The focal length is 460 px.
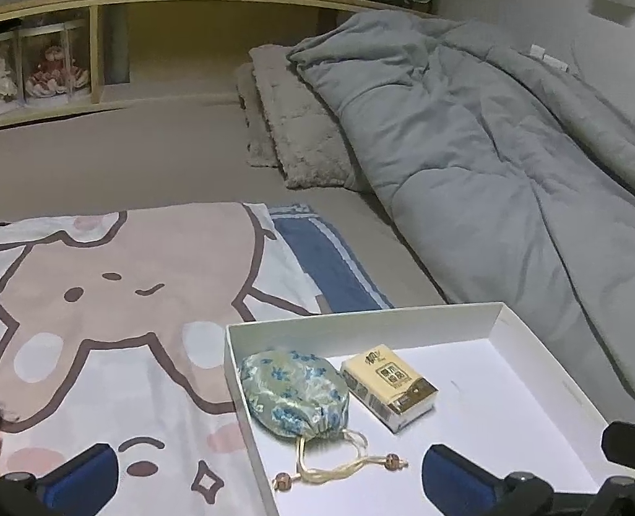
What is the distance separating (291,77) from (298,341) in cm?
64.6

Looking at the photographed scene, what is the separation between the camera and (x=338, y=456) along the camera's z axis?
336 millimetres

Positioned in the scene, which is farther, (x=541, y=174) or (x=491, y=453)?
(x=541, y=174)

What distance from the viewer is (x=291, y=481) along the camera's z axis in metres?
0.306

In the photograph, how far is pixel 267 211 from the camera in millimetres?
664

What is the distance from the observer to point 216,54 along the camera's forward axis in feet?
4.091

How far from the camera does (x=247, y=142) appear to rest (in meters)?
0.934

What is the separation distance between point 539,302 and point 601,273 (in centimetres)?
8.2

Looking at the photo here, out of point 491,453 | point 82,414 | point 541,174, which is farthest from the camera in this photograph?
point 541,174

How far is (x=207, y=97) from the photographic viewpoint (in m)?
1.088

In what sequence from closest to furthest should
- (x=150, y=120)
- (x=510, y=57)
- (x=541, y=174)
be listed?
1. (x=541, y=174)
2. (x=510, y=57)
3. (x=150, y=120)

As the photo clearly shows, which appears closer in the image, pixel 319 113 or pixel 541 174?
pixel 541 174

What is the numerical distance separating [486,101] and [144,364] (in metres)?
0.679

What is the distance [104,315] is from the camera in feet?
1.436

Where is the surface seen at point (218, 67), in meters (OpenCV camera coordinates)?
(-0.275, -0.575, 1.270)

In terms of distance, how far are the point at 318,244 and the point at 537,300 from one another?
283 millimetres

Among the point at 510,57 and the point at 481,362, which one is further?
the point at 510,57

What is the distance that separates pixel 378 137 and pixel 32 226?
20.83 inches

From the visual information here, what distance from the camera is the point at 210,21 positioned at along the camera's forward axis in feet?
3.907

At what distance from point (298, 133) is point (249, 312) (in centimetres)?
45.2

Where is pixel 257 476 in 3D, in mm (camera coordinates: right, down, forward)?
(-42, 158, 308)

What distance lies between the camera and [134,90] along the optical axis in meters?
1.115

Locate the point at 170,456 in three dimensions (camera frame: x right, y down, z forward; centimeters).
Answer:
(-11.3, 15.1, 31.9)
